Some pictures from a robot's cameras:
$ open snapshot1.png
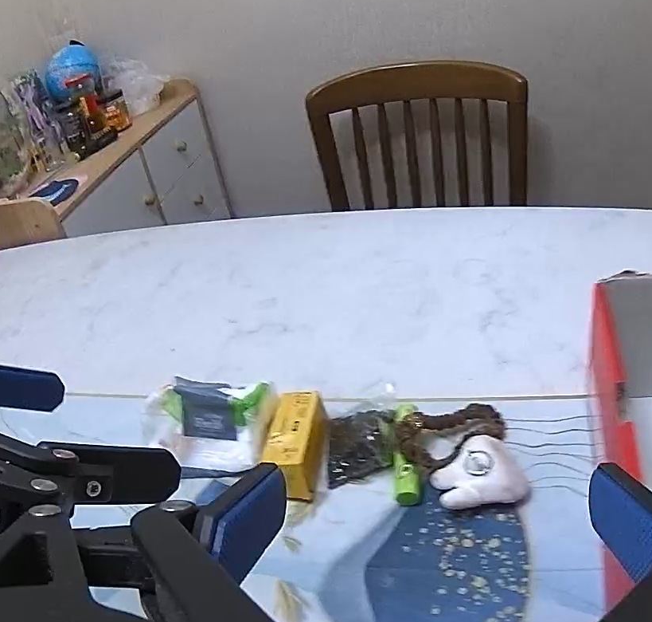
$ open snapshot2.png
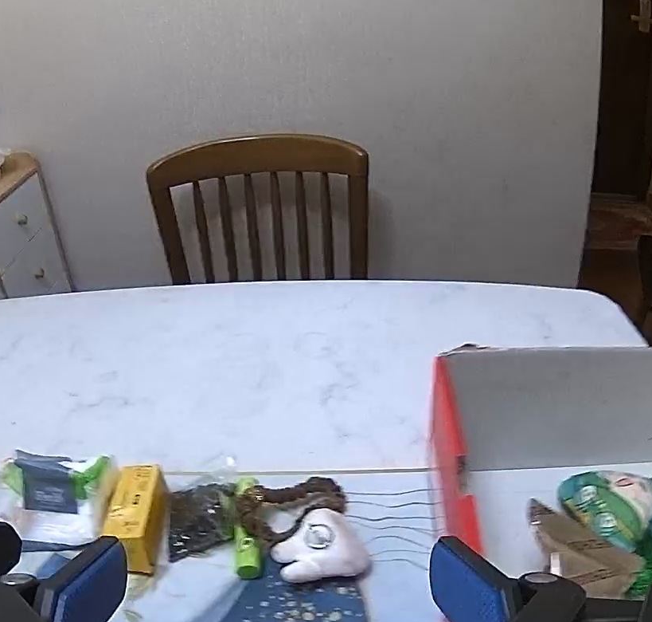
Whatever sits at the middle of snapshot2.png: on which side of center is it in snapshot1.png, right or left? right
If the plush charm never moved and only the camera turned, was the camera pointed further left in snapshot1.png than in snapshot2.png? yes
